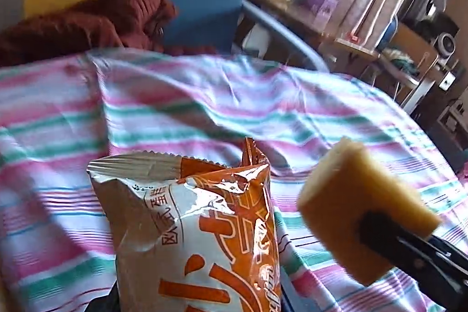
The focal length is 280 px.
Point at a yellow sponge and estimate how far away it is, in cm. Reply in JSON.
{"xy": [346, 186], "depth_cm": 13.8}
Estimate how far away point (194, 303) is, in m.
0.082
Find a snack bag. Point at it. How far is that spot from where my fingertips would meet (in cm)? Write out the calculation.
Where the fingertips would meet: pixel (201, 269), depth ≈ 13.1 cm
Snack bag: pixel (191, 225), depth ≈ 9.1 cm
Ahead = object depth - fingertip depth = 9.1 - 13.1 = -4.0 cm
Right of the fingertips ≈ -0.3 cm
Down from the fingertips ≈ -2.5 cm
Total distance = sqrt(ahead^2 + right^2 + down^2) = sqrt((-4.0)^2 + (-0.3)^2 + (-2.5)^2) = 4.7 cm
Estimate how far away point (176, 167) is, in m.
0.116
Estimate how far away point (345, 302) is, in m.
0.228
